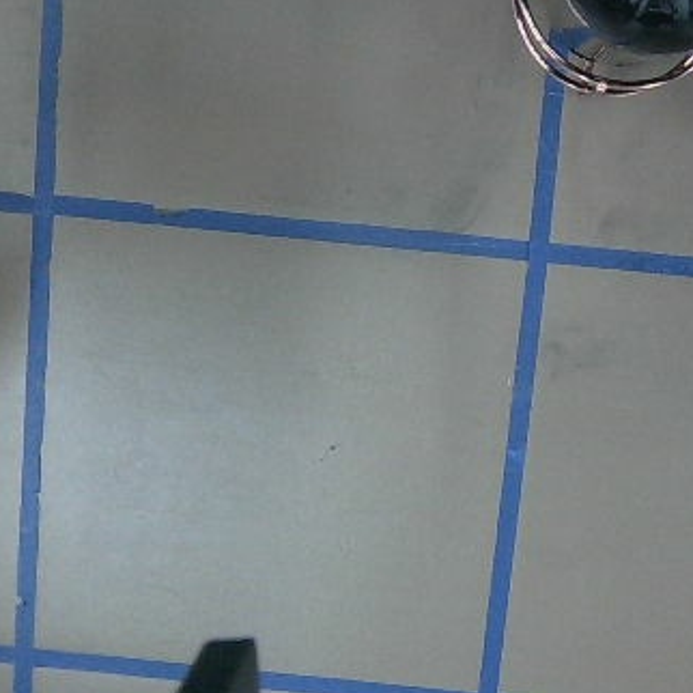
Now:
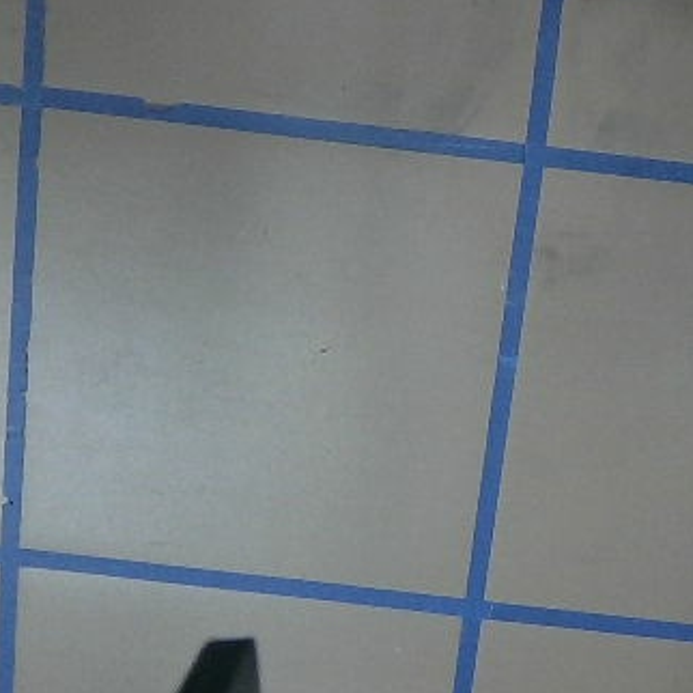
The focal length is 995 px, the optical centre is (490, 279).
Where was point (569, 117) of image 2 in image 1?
[571, 214]
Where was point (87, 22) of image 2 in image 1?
[97, 132]
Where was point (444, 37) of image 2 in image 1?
[446, 139]
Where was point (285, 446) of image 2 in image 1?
[296, 543]
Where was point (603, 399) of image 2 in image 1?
[612, 491]
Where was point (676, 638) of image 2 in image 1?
out of view
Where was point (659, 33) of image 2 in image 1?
[658, 131]
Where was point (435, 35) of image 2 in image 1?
[438, 137]
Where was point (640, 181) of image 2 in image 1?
[643, 276]
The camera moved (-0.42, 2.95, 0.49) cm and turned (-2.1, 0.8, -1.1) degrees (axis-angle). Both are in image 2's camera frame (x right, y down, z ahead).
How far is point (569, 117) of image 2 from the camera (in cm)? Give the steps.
In image 1: (571, 214)
Lens distortion: small
Corrected for the turn = (571, 214) rotated by (2.1, -0.8, 1.1) degrees = (559, 179)
Shift in y = 179 - 117 = 62 px
Pixels from centre = 179 - 279 = -100 px
Depth = (focal length * move down - pixels from centre * move ahead) / shift = (995 * 2.95 - (-100) * 0.49) / 62 = (2935.25 - (-49)) / 62 = 2984.25 / 62 = 48.1 cm
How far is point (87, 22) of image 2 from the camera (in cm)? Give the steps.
In image 1: (97, 132)
Lens distortion: small
Corrected for the turn = (97, 132) rotated by (2.1, -0.8, 1.1) degrees = (82, 86)
Shift in y = 86 - 22 = 64 px
Pixels from centre = 86 - 279 = -193 px
Depth = (focal length * move down - pixels from centre * move ahead) / shift = (995 * 2.95 - (-193) * 0.49) / 64 = (2935.25 - (-94.57)) / 64 = 3029.82 / 64 = 47.3 cm
